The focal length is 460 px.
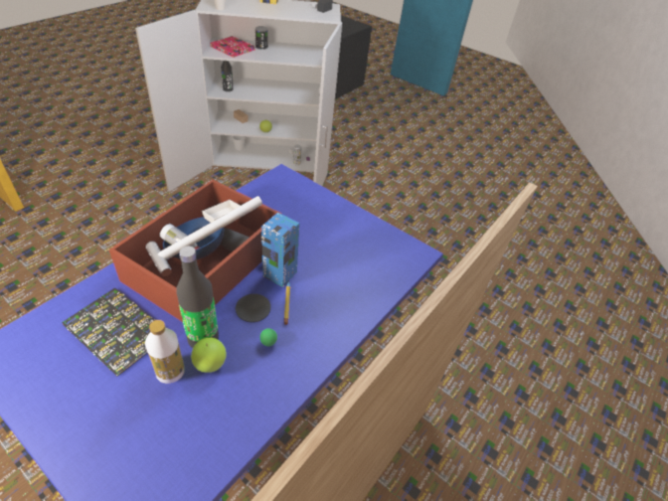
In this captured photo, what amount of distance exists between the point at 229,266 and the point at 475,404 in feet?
4.438

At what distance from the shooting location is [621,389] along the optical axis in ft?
7.007

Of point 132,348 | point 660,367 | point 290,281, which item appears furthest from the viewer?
point 660,367

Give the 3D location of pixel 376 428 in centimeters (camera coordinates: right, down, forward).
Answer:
(9.0, 39.3, 102.4)

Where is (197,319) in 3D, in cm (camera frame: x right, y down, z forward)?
(-30.6, 15.4, 102.2)

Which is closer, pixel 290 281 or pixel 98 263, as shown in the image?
pixel 290 281

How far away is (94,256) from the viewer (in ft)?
7.860

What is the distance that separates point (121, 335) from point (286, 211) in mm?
631

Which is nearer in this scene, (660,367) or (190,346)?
(190,346)

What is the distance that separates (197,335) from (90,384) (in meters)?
0.253

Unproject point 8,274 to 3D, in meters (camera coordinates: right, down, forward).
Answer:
(-1.624, 0.121, 2.259)

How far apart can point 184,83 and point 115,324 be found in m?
1.817

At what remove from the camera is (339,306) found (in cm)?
124.5

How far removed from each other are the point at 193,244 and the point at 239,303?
197 mm

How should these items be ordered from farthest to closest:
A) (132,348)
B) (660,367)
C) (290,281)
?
(660,367) > (290,281) > (132,348)

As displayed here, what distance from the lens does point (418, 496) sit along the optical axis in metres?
1.721

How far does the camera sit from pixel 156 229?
125.9 centimetres

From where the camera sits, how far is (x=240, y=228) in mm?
1423

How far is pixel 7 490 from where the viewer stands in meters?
1.593

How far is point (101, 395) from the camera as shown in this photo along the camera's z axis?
3.301ft

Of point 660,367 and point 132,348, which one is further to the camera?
point 660,367

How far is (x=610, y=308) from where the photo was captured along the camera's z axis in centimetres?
248.1

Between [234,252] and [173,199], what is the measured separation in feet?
5.839
